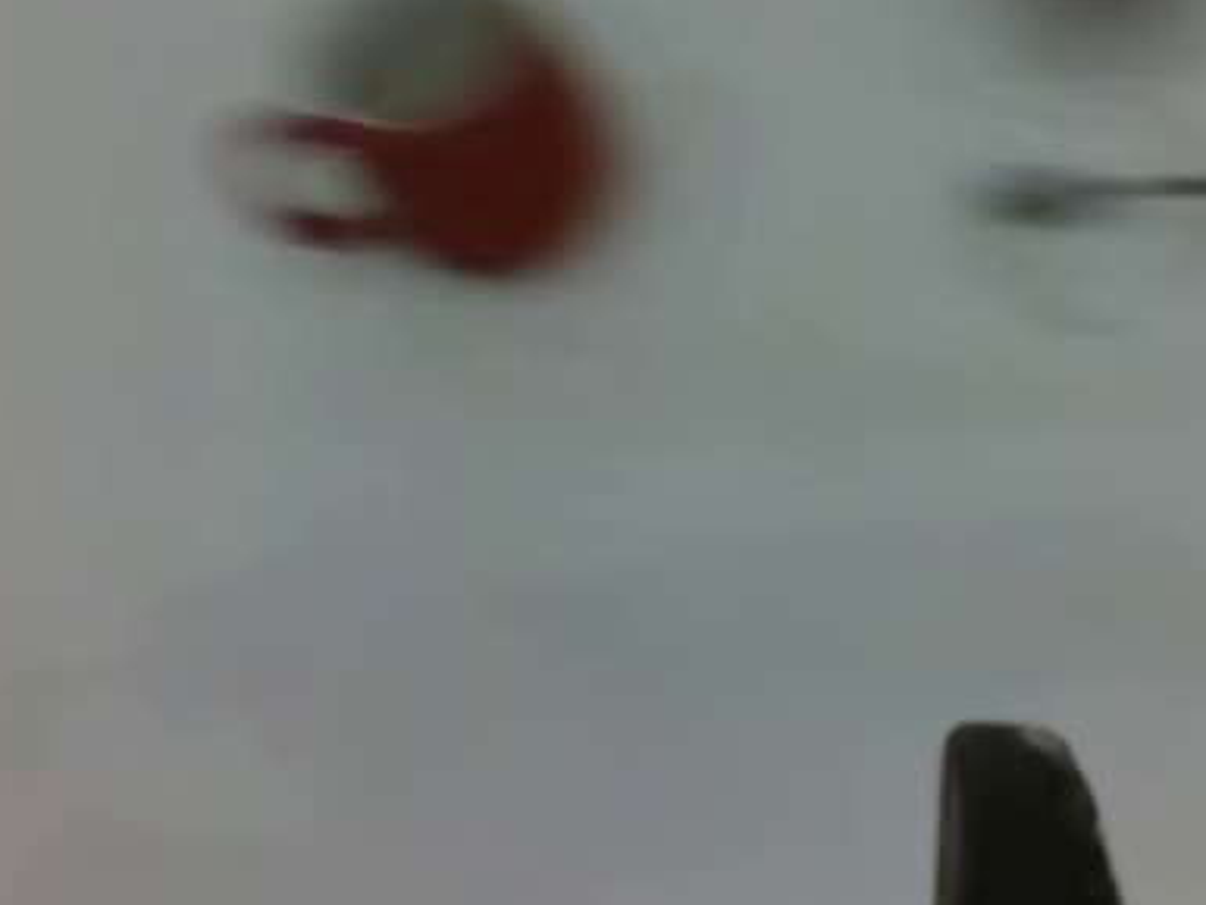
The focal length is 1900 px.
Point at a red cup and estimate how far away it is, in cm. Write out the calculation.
Position in the image: (471, 123)
Endpoints: (331, 56), (549, 259)
Size in pixels = sqrt((549 - 331)^2 + (259 - 56)^2) = 298 px
Actual size ≈ 9.8 cm
Distance from the camera = focal length * actual size / size in pixels = 1900 * 9.8 / 298 = 62.5 cm
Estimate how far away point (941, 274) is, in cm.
60.1
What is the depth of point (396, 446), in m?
0.64
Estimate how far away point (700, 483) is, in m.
0.59
